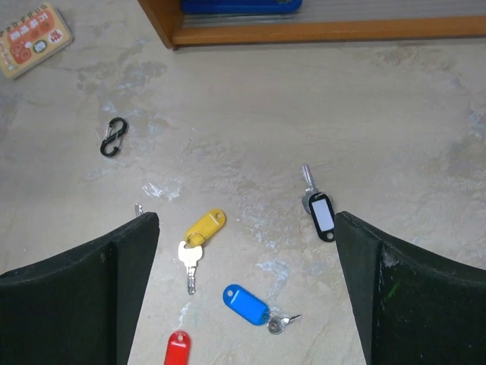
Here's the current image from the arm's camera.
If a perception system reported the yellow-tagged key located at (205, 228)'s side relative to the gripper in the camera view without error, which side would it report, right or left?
Left.
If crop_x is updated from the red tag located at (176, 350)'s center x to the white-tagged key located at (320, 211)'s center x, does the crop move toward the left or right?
Right.
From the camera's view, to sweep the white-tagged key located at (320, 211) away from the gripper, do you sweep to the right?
Yes.
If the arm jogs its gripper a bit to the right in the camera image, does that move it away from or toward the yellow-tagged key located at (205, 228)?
Away from.
